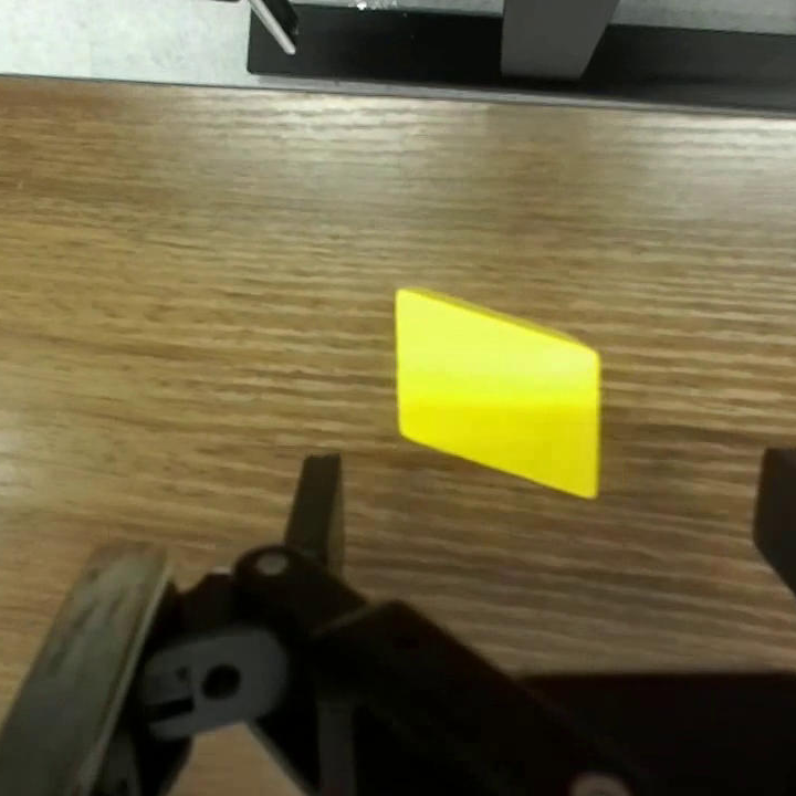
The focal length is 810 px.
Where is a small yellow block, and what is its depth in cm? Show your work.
Pixel: (495, 374)
Endpoints: (396, 358), (598, 423)
Span in the image = sqrt((598 - 396)^2 + (423 - 358)^2) = 212 px
Physical span ≈ 5.2 cm
Depth = focal length * physical span / span in the image = 810 * 5.2 / 212 = 19.9 cm
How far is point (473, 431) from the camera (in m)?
0.20
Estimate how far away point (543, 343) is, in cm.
19.8
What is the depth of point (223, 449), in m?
0.21
